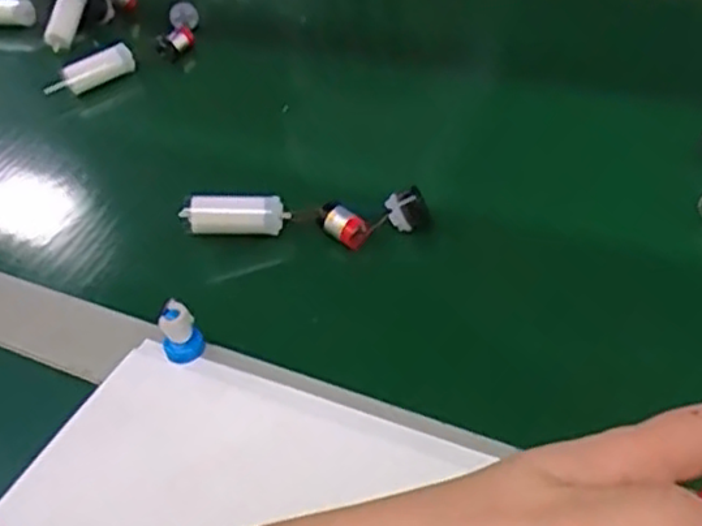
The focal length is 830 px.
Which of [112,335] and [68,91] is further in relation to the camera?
[68,91]

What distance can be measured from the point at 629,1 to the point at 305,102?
1.289 feet

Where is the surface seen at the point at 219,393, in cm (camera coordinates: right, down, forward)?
(-5.9, 5.9, 37.5)

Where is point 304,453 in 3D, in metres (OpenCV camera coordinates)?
(-0.020, 0.082, 0.355)

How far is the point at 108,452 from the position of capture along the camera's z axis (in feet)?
1.188

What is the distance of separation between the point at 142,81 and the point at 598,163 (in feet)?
2.029

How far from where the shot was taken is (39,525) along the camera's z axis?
0.336 meters

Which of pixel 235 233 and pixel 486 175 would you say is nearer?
pixel 235 233

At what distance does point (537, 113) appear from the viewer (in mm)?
997

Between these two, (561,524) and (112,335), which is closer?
(561,524)

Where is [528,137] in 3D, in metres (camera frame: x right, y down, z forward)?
(0.217, -0.154, 1.009)

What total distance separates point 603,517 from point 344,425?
0.165 meters

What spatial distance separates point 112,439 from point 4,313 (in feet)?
0.422

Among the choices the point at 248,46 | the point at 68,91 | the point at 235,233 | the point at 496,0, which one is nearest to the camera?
the point at 235,233

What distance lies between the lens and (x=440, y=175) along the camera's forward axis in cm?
101.2

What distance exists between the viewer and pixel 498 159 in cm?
101.7

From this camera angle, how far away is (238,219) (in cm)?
44.4

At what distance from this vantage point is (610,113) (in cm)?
100.5

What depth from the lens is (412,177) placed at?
1.004m

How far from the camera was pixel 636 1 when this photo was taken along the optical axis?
944 millimetres

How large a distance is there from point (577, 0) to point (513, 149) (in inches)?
7.25

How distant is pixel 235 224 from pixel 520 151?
0.636 metres

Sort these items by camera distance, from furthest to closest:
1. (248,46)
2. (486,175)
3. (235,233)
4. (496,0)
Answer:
1. (486,175)
2. (496,0)
3. (248,46)
4. (235,233)
